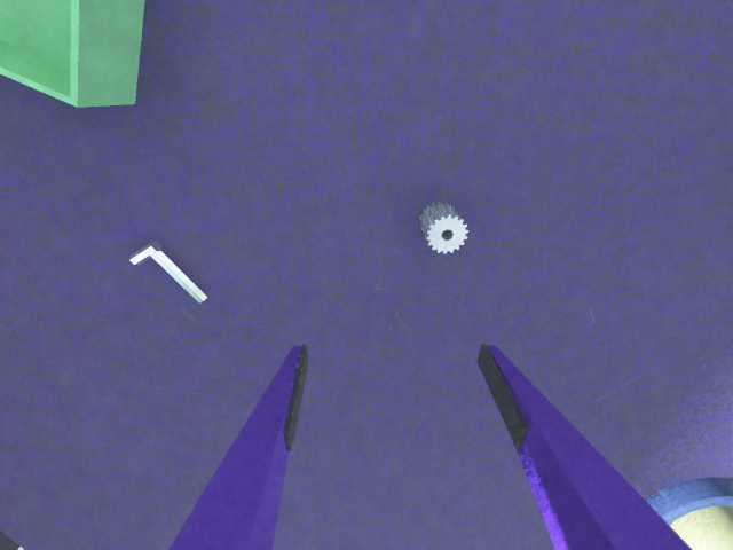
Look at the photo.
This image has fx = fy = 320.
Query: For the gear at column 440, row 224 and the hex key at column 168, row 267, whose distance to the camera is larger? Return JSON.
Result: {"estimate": "hex key"}
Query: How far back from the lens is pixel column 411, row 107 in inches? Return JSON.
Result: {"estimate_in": 5.8}
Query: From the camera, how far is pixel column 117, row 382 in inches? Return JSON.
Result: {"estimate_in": 9.2}
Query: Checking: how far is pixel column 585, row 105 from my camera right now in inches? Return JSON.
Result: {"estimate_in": 5.8}
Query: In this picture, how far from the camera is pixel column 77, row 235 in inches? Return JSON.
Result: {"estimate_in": 7.0}
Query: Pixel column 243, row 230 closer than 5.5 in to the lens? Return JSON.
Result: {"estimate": false}
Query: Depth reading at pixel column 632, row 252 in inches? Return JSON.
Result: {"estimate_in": 7.4}
